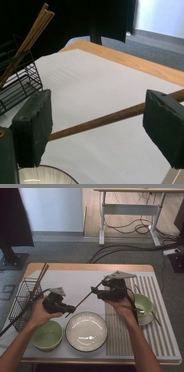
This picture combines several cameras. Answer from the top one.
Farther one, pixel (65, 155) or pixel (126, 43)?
pixel (126, 43)
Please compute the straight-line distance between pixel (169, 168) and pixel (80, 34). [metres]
about 1.5 metres
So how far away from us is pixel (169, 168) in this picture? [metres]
about 0.3 metres
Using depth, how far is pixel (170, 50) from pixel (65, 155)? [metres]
about 1.7 metres
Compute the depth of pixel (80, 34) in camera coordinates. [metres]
about 1.6 metres
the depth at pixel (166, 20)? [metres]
about 1.7 metres
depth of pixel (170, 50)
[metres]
about 1.7 metres
